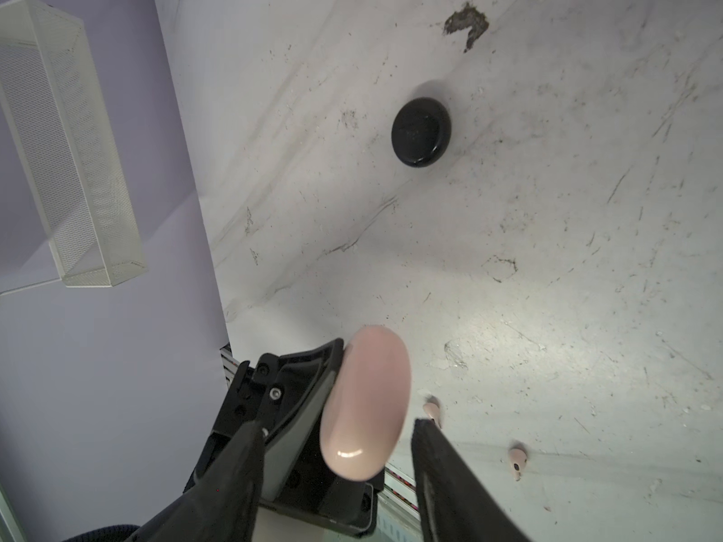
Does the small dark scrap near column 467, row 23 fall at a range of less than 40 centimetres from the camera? Yes.
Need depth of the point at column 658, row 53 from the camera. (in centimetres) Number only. 17.4
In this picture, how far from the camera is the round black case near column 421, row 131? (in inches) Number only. 9.5
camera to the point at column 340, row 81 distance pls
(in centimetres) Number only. 29.8
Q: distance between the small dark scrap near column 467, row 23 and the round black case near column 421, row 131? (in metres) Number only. 0.072
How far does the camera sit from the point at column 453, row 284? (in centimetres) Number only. 28.2
